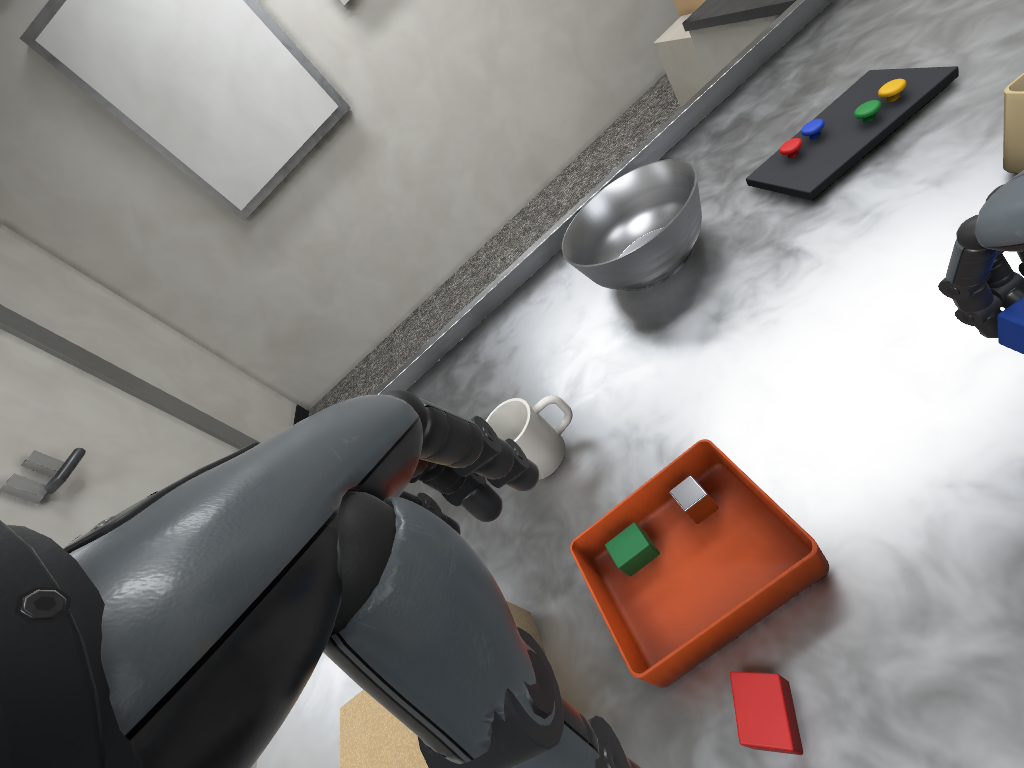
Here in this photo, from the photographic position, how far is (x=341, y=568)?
76 mm

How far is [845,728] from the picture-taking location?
318 millimetres

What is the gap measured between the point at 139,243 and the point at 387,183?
5.312 feet

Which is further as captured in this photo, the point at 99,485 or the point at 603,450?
the point at 99,485

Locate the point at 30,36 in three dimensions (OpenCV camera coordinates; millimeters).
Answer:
(-2412, -1741, 2299)

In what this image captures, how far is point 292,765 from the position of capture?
0.604m

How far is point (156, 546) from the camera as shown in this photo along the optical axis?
5.8cm

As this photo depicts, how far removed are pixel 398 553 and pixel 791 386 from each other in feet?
1.674

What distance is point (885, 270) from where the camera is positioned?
1.612 feet

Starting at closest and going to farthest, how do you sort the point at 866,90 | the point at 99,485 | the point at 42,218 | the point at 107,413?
the point at 866,90, the point at 99,485, the point at 107,413, the point at 42,218

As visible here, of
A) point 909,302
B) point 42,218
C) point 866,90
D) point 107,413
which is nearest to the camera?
point 909,302

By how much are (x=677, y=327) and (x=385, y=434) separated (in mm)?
590

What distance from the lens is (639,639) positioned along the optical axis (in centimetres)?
42.9

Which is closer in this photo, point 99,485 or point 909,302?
point 909,302

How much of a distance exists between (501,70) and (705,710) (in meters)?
3.554

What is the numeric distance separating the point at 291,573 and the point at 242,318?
3.859m

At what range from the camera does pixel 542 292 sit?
35.61 inches

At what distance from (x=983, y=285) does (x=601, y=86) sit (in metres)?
3.645

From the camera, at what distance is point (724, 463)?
466mm

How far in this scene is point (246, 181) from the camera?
285.5 centimetres

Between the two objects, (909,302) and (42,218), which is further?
(42,218)

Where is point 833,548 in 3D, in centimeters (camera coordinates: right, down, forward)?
(26.6, 13.6, 38.0)

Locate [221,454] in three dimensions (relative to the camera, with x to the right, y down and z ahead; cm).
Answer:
(-168.7, 40.9, 266.4)
